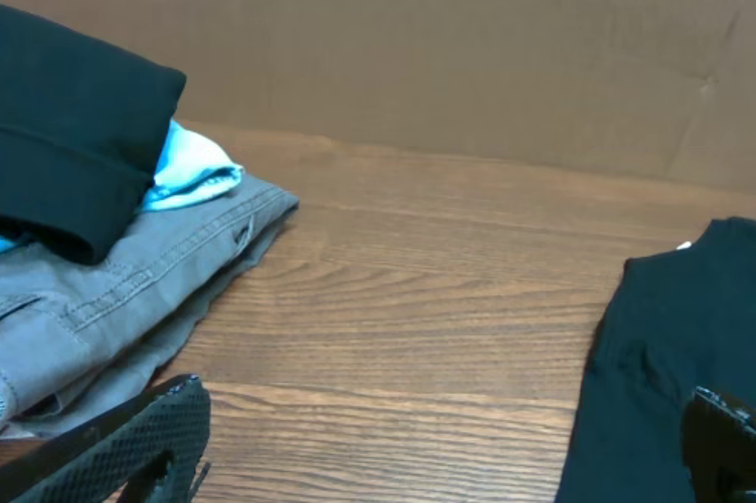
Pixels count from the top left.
### Up or down in my own frame, to aim at the black fabric at (66, 102)?
Up.

### How far are the gripper fingertips from the grey garment at (56, 316) in millimeters?
208mm.

### For the next grasp on the black fabric at (66, 102), shift left or shift right?
Left.

### Robot self-check: advance 400mm in gripper direction; still short of the black fabric at (66, 102)?
No.

